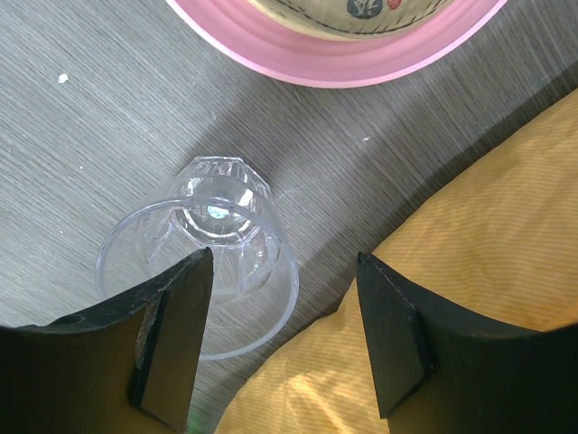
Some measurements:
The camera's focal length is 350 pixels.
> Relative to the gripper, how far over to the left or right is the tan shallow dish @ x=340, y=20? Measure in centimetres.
2.6 centimetres to the right.
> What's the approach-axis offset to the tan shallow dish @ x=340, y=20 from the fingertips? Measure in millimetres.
Approximately 96 millimetres.
